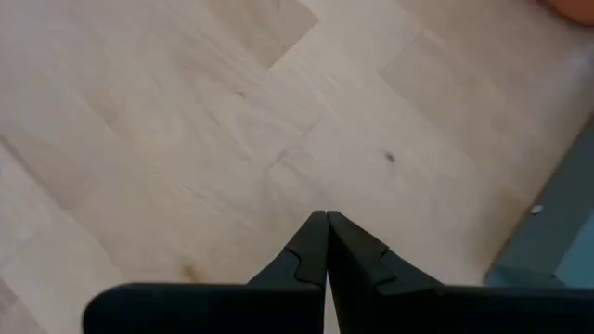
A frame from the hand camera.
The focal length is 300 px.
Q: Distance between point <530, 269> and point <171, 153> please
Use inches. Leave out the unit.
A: 7.9
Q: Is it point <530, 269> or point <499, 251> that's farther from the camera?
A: point <499, 251>
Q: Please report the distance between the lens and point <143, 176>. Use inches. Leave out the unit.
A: 6.8
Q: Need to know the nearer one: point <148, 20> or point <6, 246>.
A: point <6, 246>
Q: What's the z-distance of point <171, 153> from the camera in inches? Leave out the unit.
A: 6.9
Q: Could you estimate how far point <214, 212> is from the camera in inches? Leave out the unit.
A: 6.7
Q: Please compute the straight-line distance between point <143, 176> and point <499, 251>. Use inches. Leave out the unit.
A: 8.3
